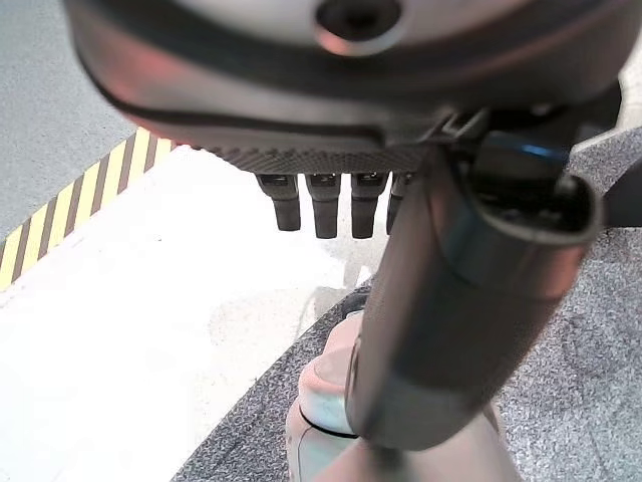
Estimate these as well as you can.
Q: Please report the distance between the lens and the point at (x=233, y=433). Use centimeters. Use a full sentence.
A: The camera sees the point at (x=233, y=433) at a depth of 45.3 centimeters.
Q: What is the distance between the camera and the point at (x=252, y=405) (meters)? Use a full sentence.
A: The depth of the point at (x=252, y=405) is 0.458 meters.
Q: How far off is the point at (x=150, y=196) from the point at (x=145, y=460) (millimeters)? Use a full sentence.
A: The point at (x=145, y=460) and the point at (x=150, y=196) sit about 419 millimeters from each other.
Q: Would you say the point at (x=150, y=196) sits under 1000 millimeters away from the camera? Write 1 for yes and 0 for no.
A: 1
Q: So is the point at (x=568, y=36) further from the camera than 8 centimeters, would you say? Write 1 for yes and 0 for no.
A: 0
